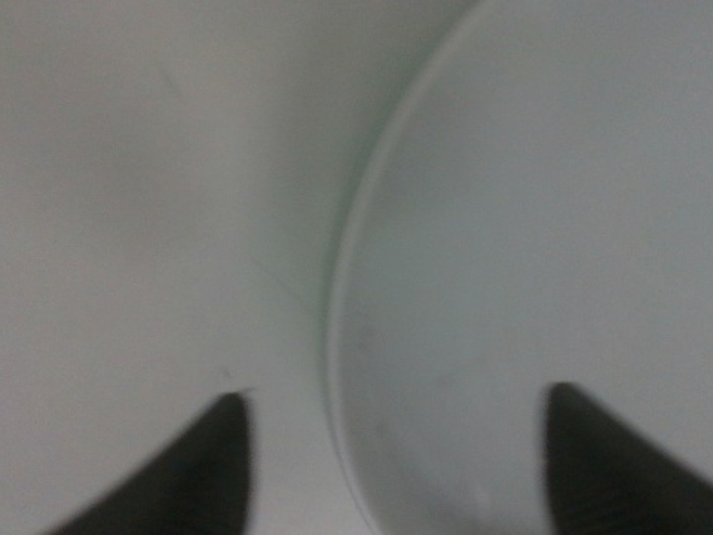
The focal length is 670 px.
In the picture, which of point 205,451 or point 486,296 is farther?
point 486,296

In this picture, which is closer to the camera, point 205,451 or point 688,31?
point 205,451

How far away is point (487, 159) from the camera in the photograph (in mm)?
159

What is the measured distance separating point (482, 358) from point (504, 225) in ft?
0.114

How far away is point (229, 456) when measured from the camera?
10.1 cm

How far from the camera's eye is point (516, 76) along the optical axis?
0.156 metres

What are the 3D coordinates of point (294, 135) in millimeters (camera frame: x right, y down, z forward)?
(-14, -29, 151)

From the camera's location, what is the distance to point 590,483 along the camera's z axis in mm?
94

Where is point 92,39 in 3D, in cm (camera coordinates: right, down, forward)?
(-5.2, -4.5, 13.5)

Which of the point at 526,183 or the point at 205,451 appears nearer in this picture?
the point at 205,451

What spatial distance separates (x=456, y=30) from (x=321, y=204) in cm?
4.9

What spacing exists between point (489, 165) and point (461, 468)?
78 millimetres

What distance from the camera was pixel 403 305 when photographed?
16.3cm

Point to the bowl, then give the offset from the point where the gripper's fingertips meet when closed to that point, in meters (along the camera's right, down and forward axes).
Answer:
(614, 223), offset (0.058, -0.041, 0.054)

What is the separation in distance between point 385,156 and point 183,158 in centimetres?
4.5

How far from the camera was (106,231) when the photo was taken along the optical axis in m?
0.145

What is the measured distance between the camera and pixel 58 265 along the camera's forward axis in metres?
0.144

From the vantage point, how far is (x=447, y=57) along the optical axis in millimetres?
152
